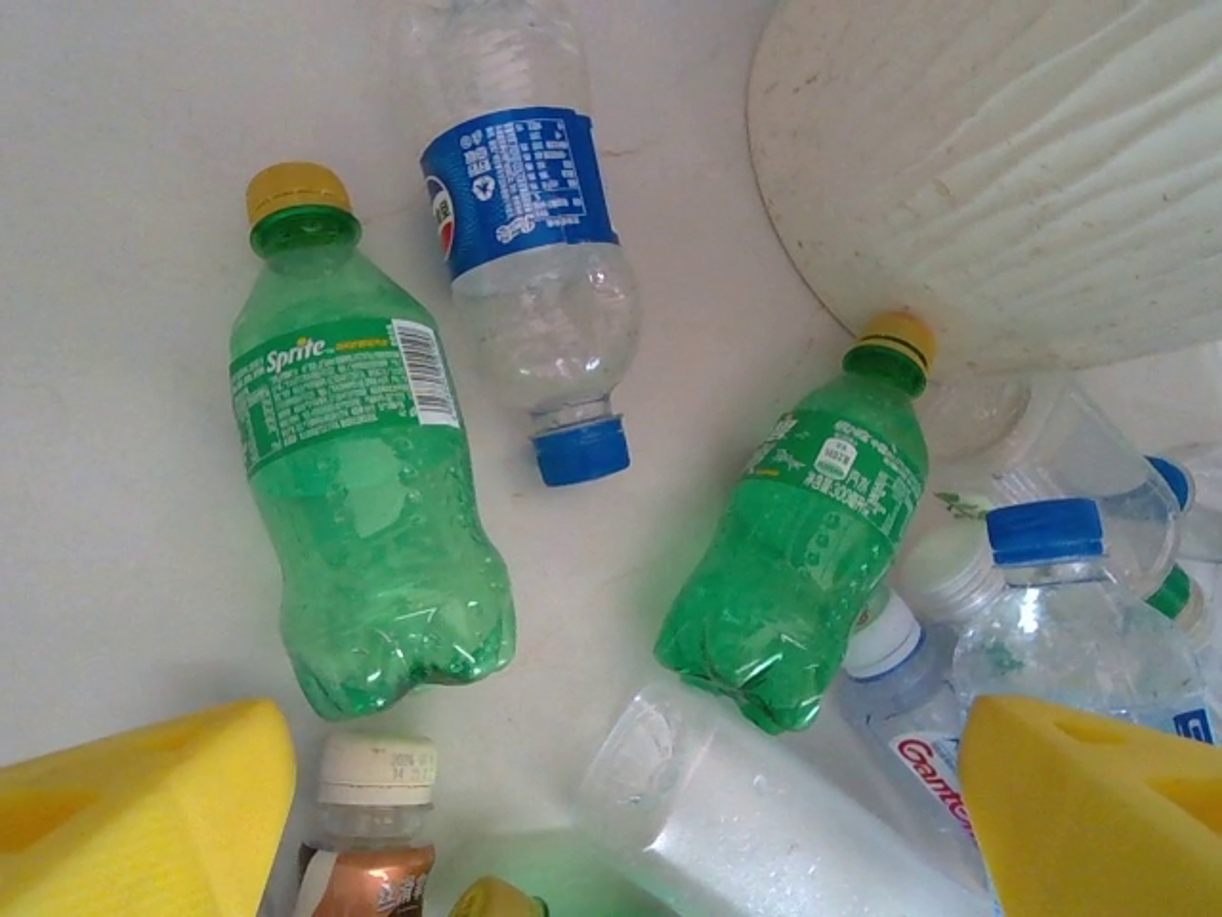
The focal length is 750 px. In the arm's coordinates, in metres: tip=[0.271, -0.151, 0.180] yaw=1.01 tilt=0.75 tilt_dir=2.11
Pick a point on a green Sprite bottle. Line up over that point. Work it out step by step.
Green Sprite bottle: pixel (396, 606)
Spot straight below the gripper: (460, 676)
Offset right in the picture ≈ -0.016 m
Offset up in the picture ≈ 0.017 m
Picture right, in the arm's axes = (cos(yaw), sin(yaw)) = (cos(1.01), sin(1.01)) = (0.532, 0.847)
Picture up, in the arm's axes = (-sin(yaw), cos(yaw)) = (-0.847, 0.532)
Move = offset right × picture right + offset up × picture up = -0.016 × (0.532, 0.847) + 0.017 × (-0.847, 0.532) = (-0.023, -0.005) m
Goal = tip + move = (0.271, -0.151) + (-0.023, -0.005) = (0.248, -0.156) m
Distance to move = √((-0.023)² + (-0.005)²) = 0.024 m
Lined up to begin with (within 0.02 m)? 0.024 ≥ 0.02, so no
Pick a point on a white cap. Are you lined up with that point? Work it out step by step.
White cap: pixel (367, 768)
Spot straight below the gripper: (460, 676)
Offset right in the picture ≈ -0.019 m
Offset up in the picture ≈ -0.026 m
Picture right, in the arm's axes = (cos(yaw), sin(yaw)) = (cos(1.01), sin(1.01)) = (0.532, 0.847)
Picture up, in the arm's axes = (-sin(yaw), cos(yaw)) = (-0.847, 0.532)
Move = offset right × picture right + offset up × picture up = -0.019 × (0.532, 0.847) + (-0.026) × (-0.847, 0.532) = (0.012, -0.030) m
Goal = tip + move = (0.271, -0.151) + (0.012, -0.030) = (0.283, -0.181) m
Distance to move = √(0.012² + (-0.030)²) = 0.032 m
Lined up (within 0.02 m)? 0.032 ≥ 0.02, so no
